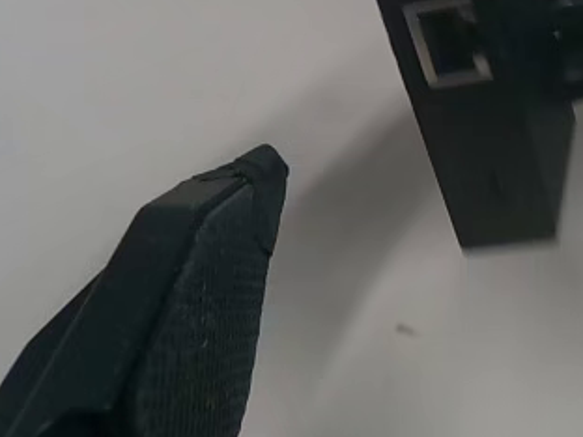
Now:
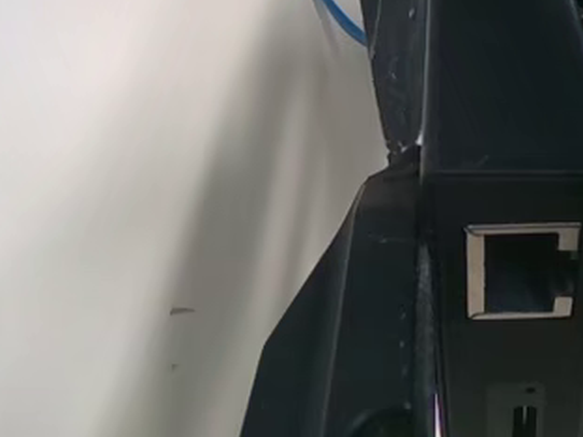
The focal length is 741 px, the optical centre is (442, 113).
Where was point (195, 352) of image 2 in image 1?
[409, 377]
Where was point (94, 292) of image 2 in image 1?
[335, 280]
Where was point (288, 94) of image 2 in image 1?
hidden
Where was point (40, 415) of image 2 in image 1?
hidden
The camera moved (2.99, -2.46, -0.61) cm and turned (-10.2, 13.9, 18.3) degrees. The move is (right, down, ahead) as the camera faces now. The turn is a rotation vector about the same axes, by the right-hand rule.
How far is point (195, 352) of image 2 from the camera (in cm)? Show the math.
Same point in image 1: (409, 377)
Lens distortion: small
Without the rotation = (409, 377) rotated by (10.2, -13.9, -18.3) degrees = (296, 268)
Shift in x = 296 - 195 = 101 px
Pixels from centre = 296 - 442 = -146 px
Depth = (focal length × move right - pixels from centre × move ahead) / shift = (741 × 2.99 - (-146) × (-0.61)) / 101 = (2215.59 - 89.06) / 101 = 2126.53 / 101 = 21.1 cm
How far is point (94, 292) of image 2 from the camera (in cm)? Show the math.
Same point in image 1: (335, 280)
Lens distortion: small
Without the rotation = (335, 280) rotated by (10.2, -13.9, -18.3) degrees = (190, 207)
Shift in x = 190 - 94 = 96 px
Pixels from centre = 190 - 442 = -252 px
Depth = (focal length × move right - pixels from centre × move ahead) / shift = (741 × 2.99 - (-252) × (-0.61)) / 96 = (2215.59 - 153.72) / 96 = 2061.87 / 96 = 21.5 cm
